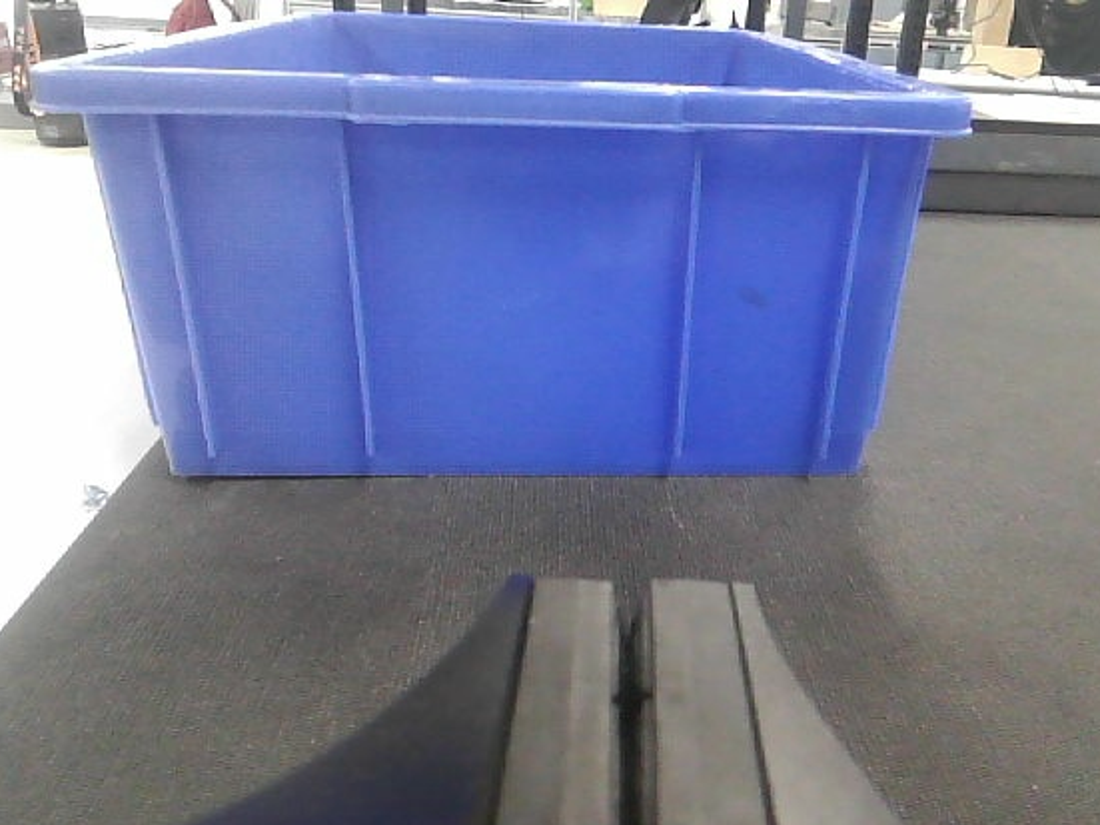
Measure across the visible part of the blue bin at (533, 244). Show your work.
Real size ≈ 31.5 cm
Endpoints: (112, 244), (911, 244)
Apparent size = 911 − 112 = 799 px
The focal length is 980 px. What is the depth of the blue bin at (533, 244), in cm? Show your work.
Depth = focal length × real size / apparent size = 980 × 31.5 / 799 = 38.6 cm
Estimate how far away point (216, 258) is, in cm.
38.3
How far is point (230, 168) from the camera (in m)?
0.37
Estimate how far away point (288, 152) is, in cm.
36.5
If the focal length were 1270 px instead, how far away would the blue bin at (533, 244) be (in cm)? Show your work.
Depth = focal length × real size / apparent size = 1270 × 31.5 / 799 = 50.1 cm
